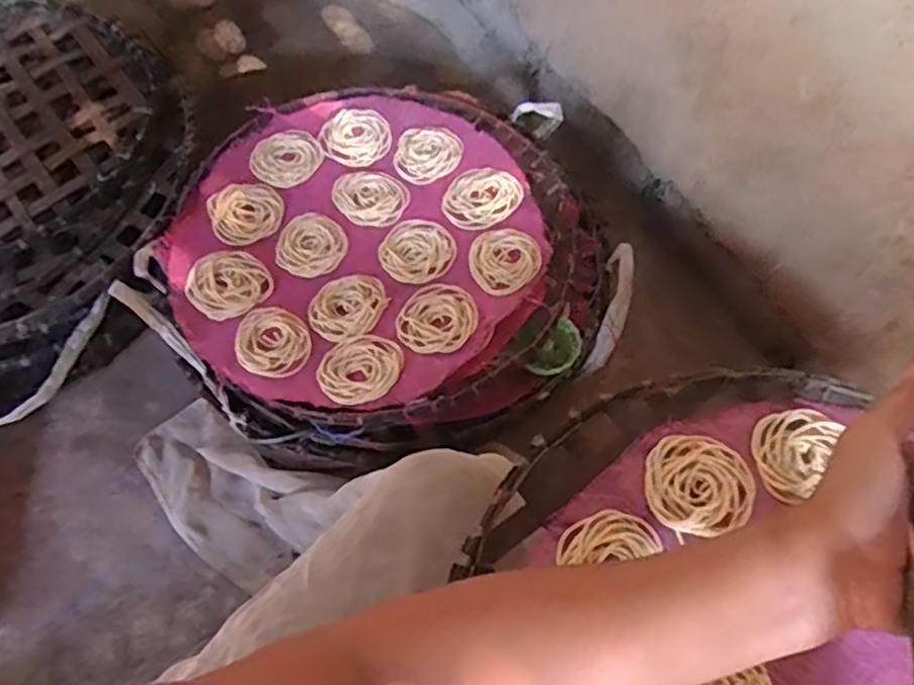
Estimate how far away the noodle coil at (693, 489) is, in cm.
41.0
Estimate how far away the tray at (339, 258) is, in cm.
65.3
